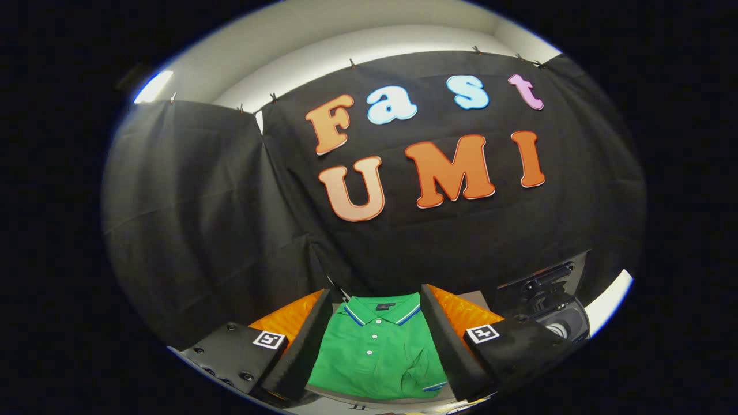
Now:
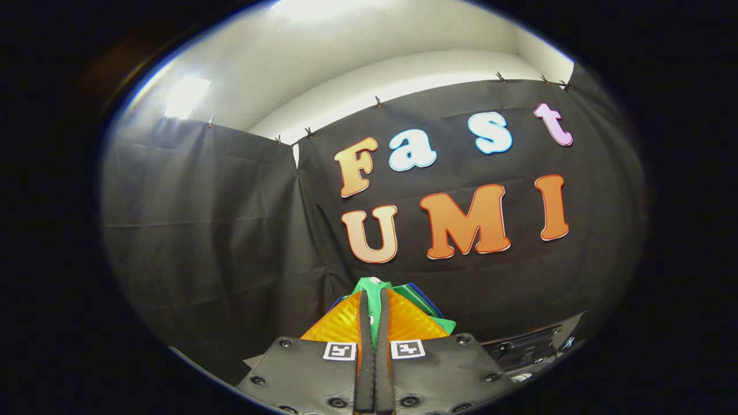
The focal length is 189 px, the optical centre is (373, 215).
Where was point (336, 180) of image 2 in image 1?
[309, 139]
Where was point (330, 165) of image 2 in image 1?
[300, 125]
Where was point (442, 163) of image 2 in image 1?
[423, 115]
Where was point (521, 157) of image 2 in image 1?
[498, 114]
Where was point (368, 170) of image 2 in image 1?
[345, 125]
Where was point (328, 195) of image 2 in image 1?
[300, 157]
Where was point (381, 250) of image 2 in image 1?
[367, 205]
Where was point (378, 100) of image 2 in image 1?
[352, 62]
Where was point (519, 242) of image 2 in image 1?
[503, 188]
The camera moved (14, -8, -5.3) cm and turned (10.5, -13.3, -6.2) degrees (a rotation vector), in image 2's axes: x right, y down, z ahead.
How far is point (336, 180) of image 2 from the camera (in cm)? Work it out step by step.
Same point in image 1: (309, 139)
Lens distortion: too large to triangulate
Depth: about 112.4 cm
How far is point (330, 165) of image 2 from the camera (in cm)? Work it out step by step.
Same point in image 1: (300, 125)
Lens distortion: too large to triangulate
Depth: about 116.1 cm
